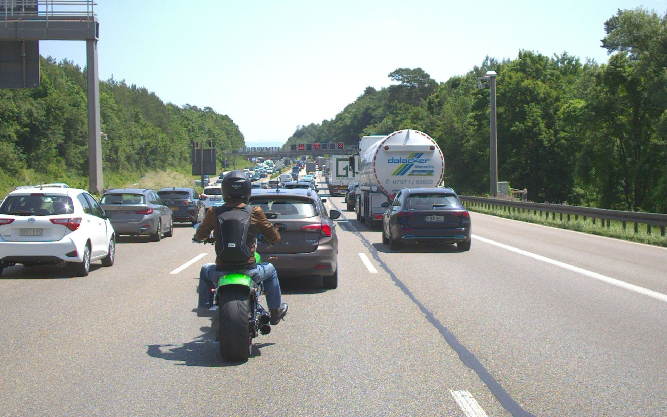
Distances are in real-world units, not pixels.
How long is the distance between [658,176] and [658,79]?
20.4ft

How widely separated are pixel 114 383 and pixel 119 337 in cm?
287

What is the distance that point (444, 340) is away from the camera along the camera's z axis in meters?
11.9

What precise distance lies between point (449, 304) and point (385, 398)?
6.89m

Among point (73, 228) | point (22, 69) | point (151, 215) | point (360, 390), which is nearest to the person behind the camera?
point (360, 390)

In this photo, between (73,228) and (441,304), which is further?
(73,228)

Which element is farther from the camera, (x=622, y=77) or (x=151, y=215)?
(x=622, y=77)

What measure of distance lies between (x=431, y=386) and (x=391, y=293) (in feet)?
25.9

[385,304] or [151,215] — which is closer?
[385,304]

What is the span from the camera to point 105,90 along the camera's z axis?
43963 mm

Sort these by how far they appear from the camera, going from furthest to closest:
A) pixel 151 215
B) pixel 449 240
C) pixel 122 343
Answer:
pixel 151 215, pixel 449 240, pixel 122 343

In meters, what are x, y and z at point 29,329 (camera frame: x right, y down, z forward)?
(-3.24, 1.33, 12.78)

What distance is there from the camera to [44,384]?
30.4ft

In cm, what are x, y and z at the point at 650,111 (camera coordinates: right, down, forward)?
(1986, -577, 7416)

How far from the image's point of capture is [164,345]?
11.4 meters

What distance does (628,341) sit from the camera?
38.9 feet

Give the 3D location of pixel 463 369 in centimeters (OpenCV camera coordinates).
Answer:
(111, 138, 1003)

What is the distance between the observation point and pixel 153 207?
31514mm

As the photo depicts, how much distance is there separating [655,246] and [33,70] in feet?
83.9

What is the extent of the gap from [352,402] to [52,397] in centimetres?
219

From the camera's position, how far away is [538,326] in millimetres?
13243

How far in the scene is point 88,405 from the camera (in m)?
8.37

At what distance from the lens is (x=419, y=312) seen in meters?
14.5
